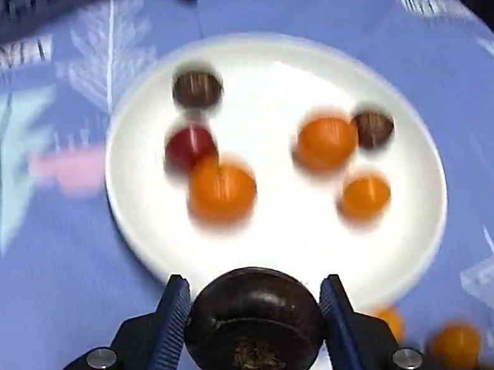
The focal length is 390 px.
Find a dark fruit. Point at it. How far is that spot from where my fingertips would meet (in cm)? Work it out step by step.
Where the fingertips would meet: at (252, 291), depth ≈ 13.1 cm
Dark fruit: at (255, 331), depth ≈ 9.9 cm
Ahead = object depth - fingertip depth = 9.9 - 13.1 = -3.2 cm
Right of the fingertips ≈ 0.1 cm
Down from the fingertips ≈ 0.3 cm
Straight-line distance = √(ahead² + right² + down²) = √((-3.2)² + 0.1² + 0.3²) = 3.2 cm
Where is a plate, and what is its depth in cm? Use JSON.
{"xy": [409, 218], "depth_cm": 27.8}
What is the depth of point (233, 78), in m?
0.34
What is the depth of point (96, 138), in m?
0.30
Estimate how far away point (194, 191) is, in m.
0.24
